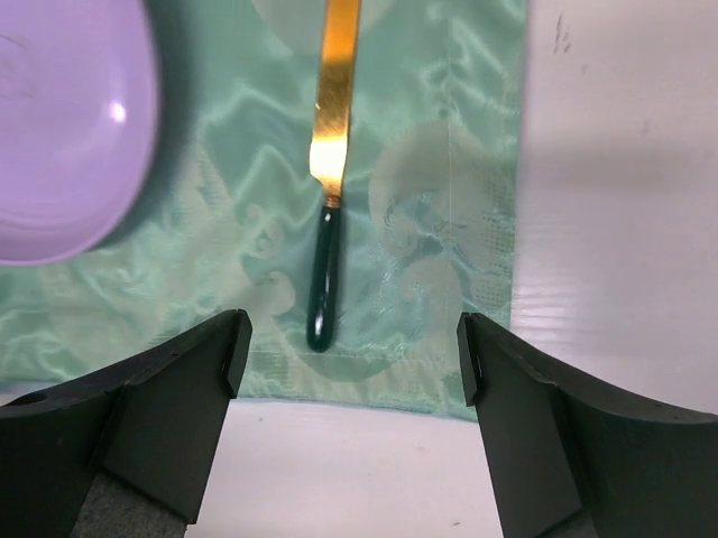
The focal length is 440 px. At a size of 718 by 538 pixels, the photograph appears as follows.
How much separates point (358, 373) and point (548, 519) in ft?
0.536

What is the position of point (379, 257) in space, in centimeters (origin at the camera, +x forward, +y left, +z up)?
(21.9, -0.5, 0.4)

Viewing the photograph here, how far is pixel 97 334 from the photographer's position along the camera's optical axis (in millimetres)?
255

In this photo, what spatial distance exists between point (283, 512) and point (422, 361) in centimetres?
16.2

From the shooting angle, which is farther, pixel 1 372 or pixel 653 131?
pixel 1 372

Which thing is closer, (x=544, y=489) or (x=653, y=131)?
(x=544, y=489)

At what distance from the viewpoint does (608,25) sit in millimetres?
175

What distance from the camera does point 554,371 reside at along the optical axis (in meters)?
0.093

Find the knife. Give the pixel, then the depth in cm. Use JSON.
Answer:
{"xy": [328, 213], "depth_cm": 21.3}

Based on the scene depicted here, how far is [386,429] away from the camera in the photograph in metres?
0.261

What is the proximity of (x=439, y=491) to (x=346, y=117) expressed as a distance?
227 mm

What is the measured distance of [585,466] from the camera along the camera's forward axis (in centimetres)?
6.7

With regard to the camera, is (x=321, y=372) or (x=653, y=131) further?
(x=321, y=372)

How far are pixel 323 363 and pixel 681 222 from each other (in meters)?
0.187

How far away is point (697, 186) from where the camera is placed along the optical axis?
19.0 centimetres

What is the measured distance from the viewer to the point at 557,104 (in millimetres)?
187

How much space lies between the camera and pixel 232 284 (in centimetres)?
23.3

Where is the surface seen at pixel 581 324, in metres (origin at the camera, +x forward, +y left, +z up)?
(0.220, -0.107, -0.029)
